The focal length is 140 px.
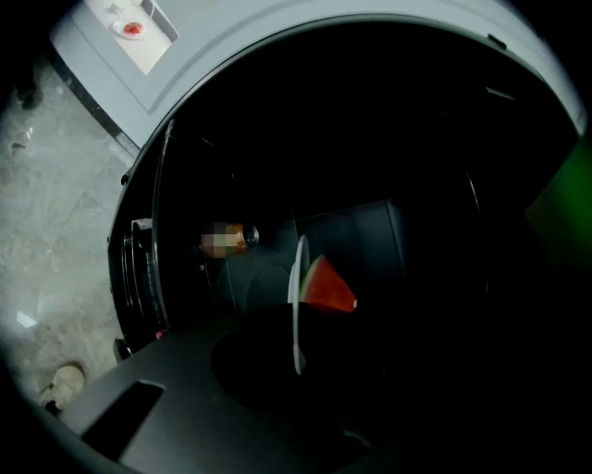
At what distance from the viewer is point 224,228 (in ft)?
0.91

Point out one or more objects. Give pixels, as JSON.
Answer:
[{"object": "red watermelon wedge", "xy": [326, 287]}, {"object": "white plate", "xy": [296, 289]}]

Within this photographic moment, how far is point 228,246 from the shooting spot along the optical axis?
0.28 metres
